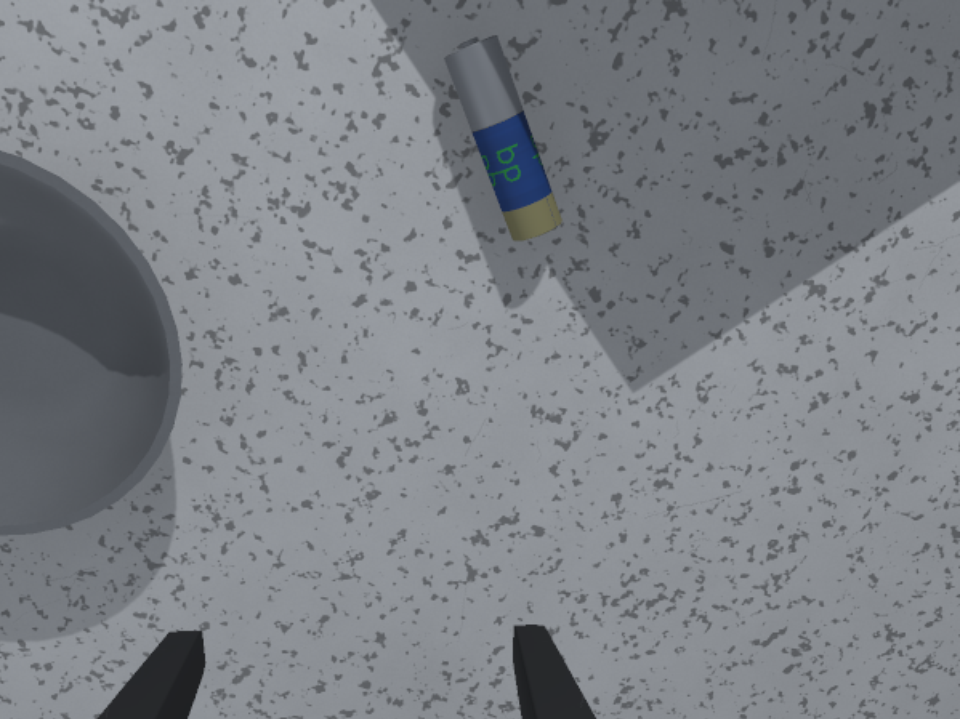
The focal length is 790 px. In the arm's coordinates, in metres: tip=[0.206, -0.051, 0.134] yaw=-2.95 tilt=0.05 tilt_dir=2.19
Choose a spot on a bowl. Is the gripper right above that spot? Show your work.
Bowl: at (40, 349)
Spot straight below the gripper: (378, 387)
Gap right in the picture ≈ -0.094 m
Gap up in the picture ≈ 0.015 m
Picture right, in the arm's axes = (cos(yaw), sin(yaw)) = (cos(-2.95), sin(-2.95)) = (-0.982, -0.190)
Picture up, in the arm's axes = (-sin(yaw), cos(yaw)) = (0.190, -0.982)
Move = gap right * picture right + gap up * picture up = -0.094 * (-0.982, -0.190) + 0.015 * (0.190, -0.982) = (0.095, 0.003) m
Goal = tip + move = (0.206, -0.051) + (0.095, 0.003) = (0.301, -0.048) m
Distance to move = sqrt(0.095^2 + 0.003^2) = 0.095 m
Lined up (within 0.02 m)? 0.095 >= 0.02, so no
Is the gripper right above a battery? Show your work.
Battery: at (504, 138)
Spot straight below the gripper: (378, 387)
Gap right in the picture ≈ 0.033 m
Gap up in the picture ≈ 0.072 m
Picture right, in the arm's axes = (cos(yaw), sin(yaw)) = (cos(-2.95), sin(-2.95)) = (-0.982, -0.190)
Picture up, in the arm's axes = (-sin(yaw), cos(yaw)) = (0.190, -0.982)
Move = gap right * picture right + gap up * picture up = 0.033 * (-0.982, -0.190) + 0.072 * (0.190, -0.982) = (-0.019, -0.077) m
Goal = tip + move = (0.206, -0.051) + (-0.019, -0.077) = (0.187, -0.128) m
Distance to move = sqrt((-0.019)^2 + (-0.077)^2) = 0.079 m
Lined up (within 0.02 m)? 0.079 >= 0.02, so no
